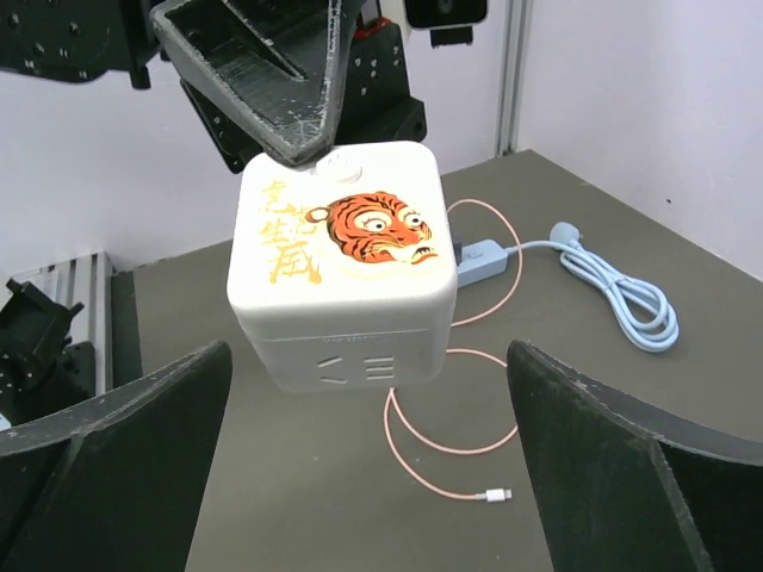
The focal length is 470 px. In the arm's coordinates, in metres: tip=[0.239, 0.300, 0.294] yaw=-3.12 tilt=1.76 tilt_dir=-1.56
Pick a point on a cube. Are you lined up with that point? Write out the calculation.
Cube: pixel (343, 268)
Going straight down, the gripper lands at: (369, 353)
Gap right in the image ≈ -0.003 m
Gap up in the image ≈ -0.013 m (measured parallel to the ground, though from here the point appears above the landing spot)
Image right, in the arm's axes = (cos(yaw), sin(yaw)) = (cos(-3.12), sin(-3.12)) = (-1.000, -0.022)
Image up, in the arm's axes = (-sin(yaw), cos(yaw)) = (0.022, -1.000)
Move = gap right × image right + gap up × image up = -0.003 × (-1.000, -0.022) + (-0.013) × (0.022, -1.000) = (0.003, 0.013) m
New position = tip + move = (0.239, 0.300) + (0.003, 0.013) = (0.242, 0.313) m
Length of the move = √(0.003² + 0.013²) = 0.013 m
Lined up (within 0.02 m)? 0.013 < 0.02, so yes
